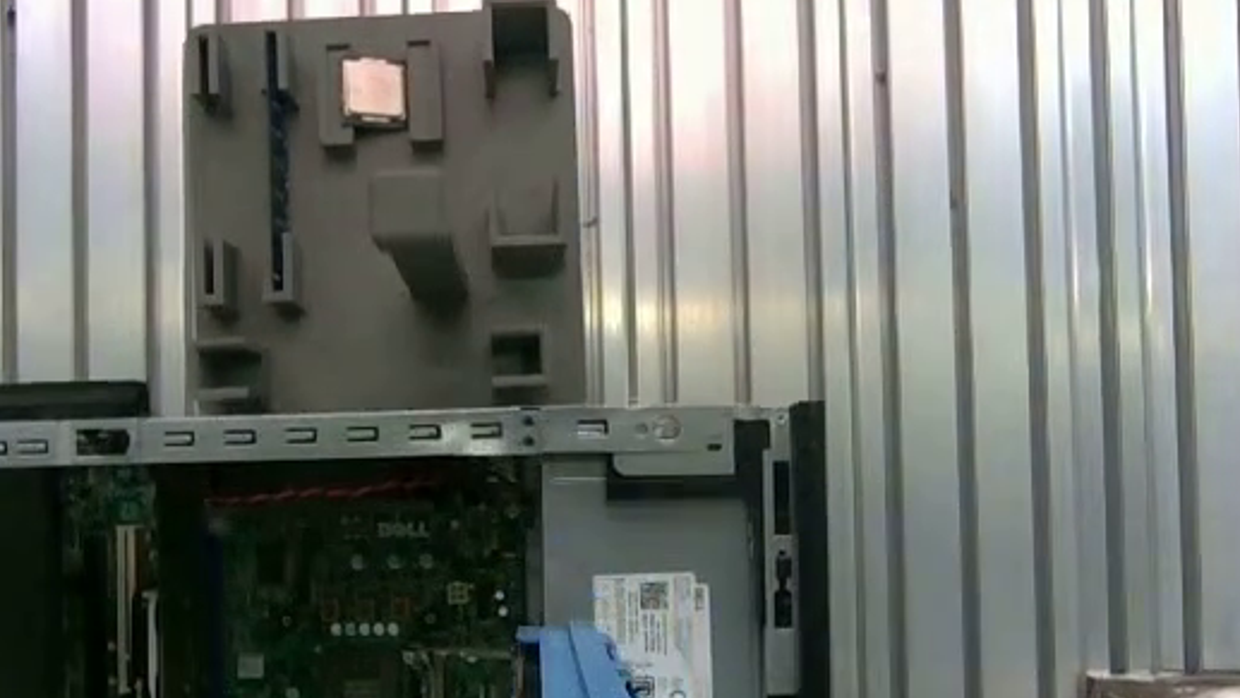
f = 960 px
To pick up the small silver chip, how wide is it across? Tell me briefly. The small silver chip is roughly 3 cm across.
How far back from the lens is the small silver chip? Tell me briefly. The distance between the lens and the small silver chip is 50 cm.
